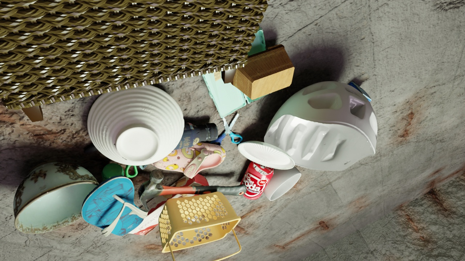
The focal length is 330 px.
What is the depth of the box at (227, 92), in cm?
66.3
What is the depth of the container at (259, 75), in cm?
62.3
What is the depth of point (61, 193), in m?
0.61
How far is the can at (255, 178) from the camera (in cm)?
100.5
